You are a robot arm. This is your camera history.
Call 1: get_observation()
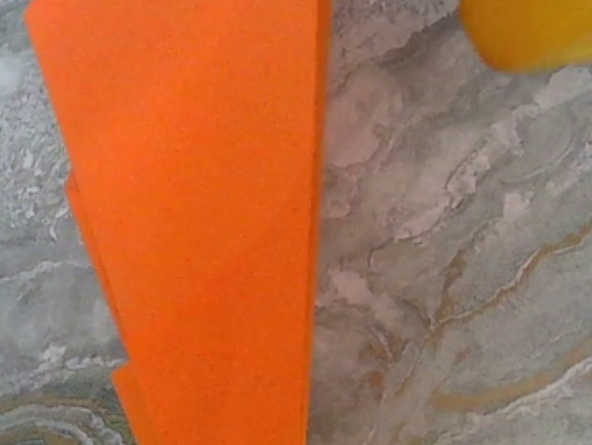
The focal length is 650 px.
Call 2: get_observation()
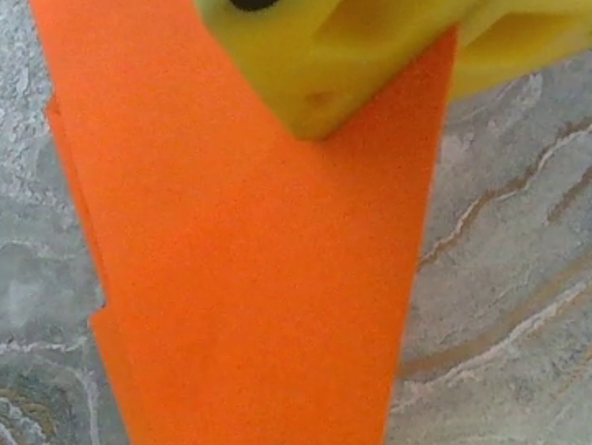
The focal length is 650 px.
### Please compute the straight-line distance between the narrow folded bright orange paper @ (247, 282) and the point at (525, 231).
4.9 cm

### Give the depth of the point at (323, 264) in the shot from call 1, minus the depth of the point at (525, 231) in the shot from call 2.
2.3 cm

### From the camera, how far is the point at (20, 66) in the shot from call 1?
16.6 cm

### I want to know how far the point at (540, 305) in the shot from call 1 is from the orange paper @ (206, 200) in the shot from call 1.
6.9 cm

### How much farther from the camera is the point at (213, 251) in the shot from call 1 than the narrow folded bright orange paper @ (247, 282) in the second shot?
3.8 cm

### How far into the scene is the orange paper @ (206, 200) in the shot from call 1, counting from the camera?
13.4 cm

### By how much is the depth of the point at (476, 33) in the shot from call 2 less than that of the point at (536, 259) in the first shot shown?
6.0 cm

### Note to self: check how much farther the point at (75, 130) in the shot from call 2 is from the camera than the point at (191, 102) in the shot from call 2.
2.6 cm

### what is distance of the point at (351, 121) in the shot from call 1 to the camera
14.2 cm

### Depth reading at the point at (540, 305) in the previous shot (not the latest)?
12.0 cm

